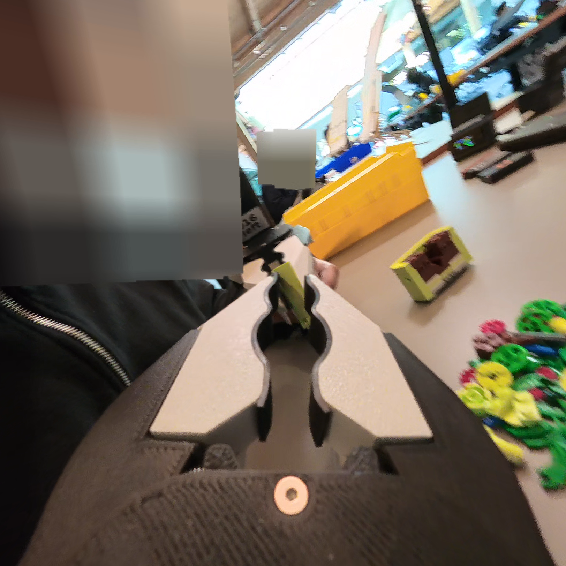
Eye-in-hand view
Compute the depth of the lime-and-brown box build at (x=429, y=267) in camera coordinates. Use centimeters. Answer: Looks like 25.4 cm.
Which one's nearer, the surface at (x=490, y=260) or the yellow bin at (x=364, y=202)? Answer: The closer one is the surface at (x=490, y=260).
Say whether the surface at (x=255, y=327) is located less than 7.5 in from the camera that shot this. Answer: Yes.
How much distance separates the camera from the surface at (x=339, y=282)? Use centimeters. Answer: 42.4 cm or so.
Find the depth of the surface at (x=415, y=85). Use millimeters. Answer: Around 4290 mm.
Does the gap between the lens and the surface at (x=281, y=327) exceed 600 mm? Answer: No.
